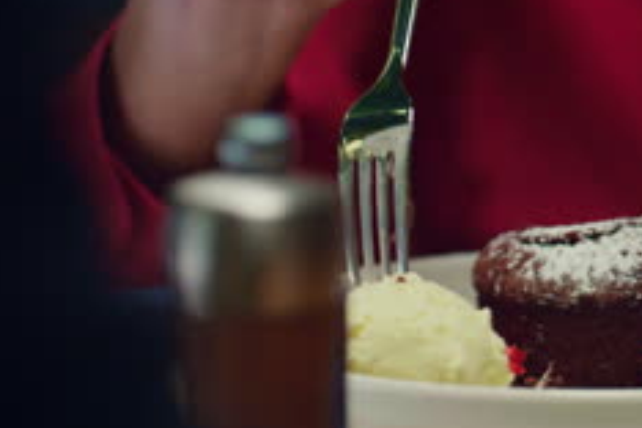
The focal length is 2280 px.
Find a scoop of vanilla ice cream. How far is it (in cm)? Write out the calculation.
Position in the image: (423, 333)
Edges: (347, 311), (508, 363)
Apparent span = √((508 − 347)² + (363 − 311)²) = 169 px
True span ≈ 5.1 cm
Depth = focal length × true span / apparent span = 2280 × 5.1 / 169 = 68.8 cm
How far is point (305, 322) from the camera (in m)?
0.466
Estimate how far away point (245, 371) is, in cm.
46.4
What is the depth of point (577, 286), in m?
0.785
